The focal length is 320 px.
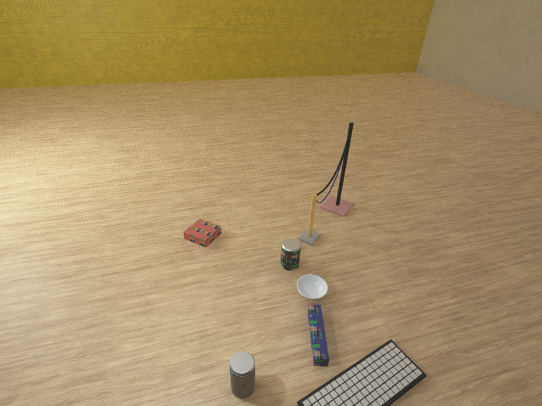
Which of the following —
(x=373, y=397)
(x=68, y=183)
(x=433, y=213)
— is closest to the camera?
(x=373, y=397)

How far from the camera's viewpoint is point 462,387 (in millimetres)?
892

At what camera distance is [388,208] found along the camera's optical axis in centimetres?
162.8

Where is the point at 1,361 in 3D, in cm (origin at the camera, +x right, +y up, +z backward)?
(-77.8, -45.6, -91.8)

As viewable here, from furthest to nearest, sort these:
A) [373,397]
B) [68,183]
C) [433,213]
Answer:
[68,183]
[433,213]
[373,397]

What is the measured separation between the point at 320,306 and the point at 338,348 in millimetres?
137

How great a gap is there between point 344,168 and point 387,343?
2.569 ft

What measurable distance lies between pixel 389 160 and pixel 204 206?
1253 mm

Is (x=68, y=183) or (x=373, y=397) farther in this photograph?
(x=68, y=183)

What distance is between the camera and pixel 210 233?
135.8 centimetres

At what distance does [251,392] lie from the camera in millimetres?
847

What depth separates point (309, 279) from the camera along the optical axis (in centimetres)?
118.5

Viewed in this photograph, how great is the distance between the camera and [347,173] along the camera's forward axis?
193.5cm

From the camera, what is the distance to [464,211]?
1624 millimetres

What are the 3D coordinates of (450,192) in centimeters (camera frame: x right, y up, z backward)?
(100.1, 6.0, -177.9)

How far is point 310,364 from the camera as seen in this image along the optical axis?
0.936 meters

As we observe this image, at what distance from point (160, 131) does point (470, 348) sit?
2261mm

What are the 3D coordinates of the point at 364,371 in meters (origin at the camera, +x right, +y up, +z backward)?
(0.263, -0.478, -0.907)

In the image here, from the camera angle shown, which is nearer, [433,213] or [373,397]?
[373,397]

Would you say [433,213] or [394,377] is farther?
[433,213]

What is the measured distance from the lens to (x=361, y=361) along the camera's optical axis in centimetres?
93.2

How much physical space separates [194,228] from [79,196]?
0.721 metres

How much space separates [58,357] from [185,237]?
0.594 m
